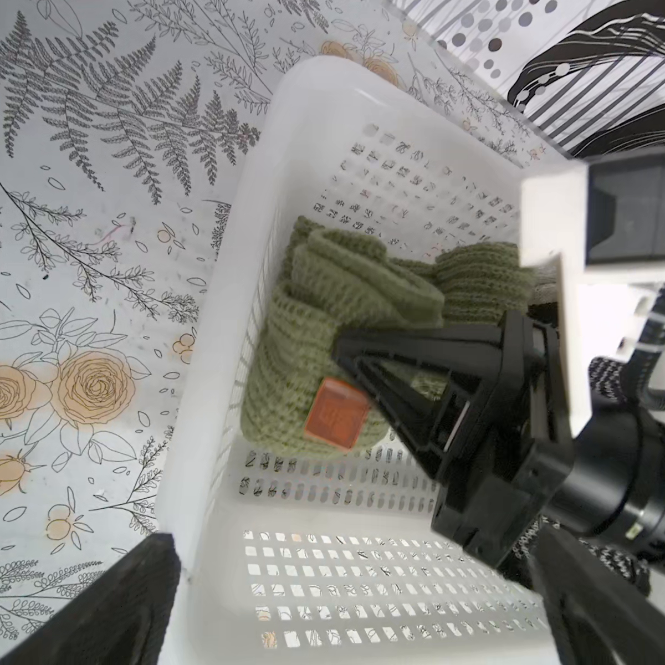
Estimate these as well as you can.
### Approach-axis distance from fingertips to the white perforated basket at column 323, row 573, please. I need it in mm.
78 mm

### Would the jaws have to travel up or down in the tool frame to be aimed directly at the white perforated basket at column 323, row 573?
Down

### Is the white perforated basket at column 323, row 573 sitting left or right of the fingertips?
Left

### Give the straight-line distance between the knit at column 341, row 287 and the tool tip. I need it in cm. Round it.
12 cm

